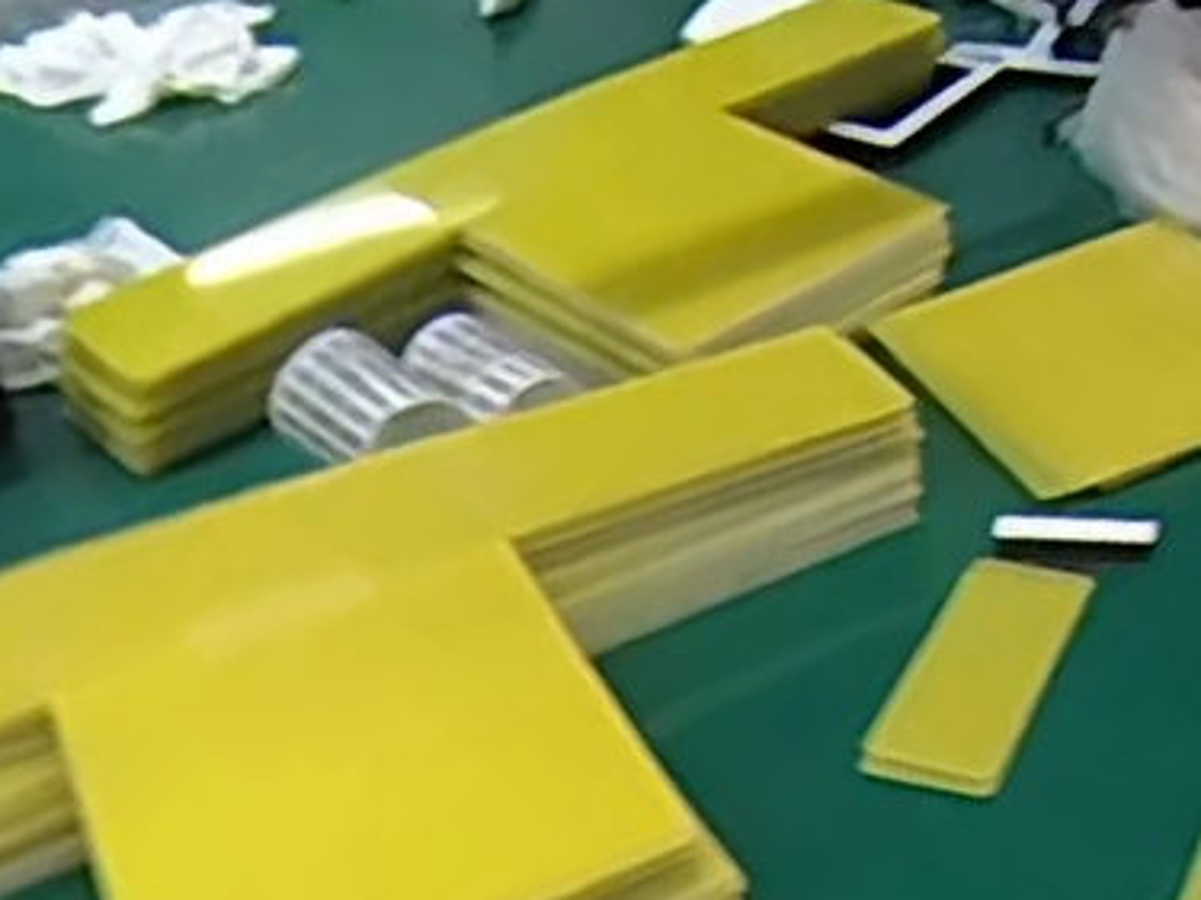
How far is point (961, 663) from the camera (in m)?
0.60
